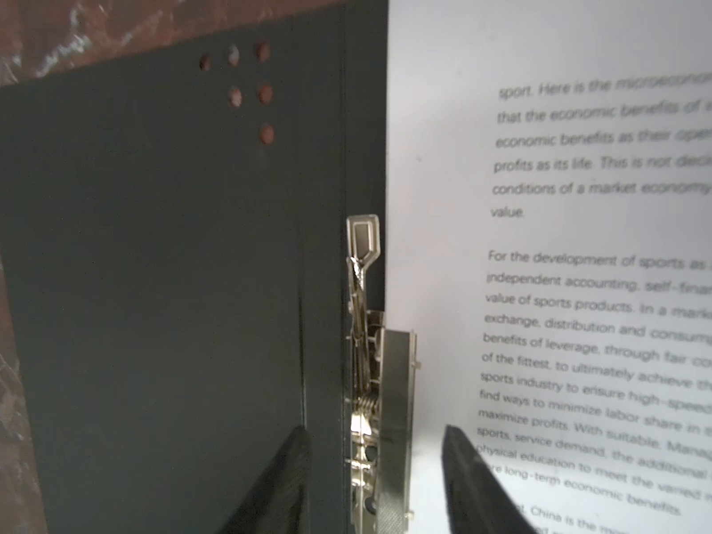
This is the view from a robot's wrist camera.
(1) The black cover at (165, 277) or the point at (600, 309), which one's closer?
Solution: point at (600, 309)
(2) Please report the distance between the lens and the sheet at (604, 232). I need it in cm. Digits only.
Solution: 8.4
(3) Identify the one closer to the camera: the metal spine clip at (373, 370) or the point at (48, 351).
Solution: metal spine clip at (373, 370)
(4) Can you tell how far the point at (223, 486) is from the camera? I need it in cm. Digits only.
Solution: 16.0
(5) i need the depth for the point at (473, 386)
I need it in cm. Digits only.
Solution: 10.4
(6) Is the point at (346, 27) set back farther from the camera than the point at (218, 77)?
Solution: No.
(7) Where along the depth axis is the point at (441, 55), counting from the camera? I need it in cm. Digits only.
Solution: 9.4
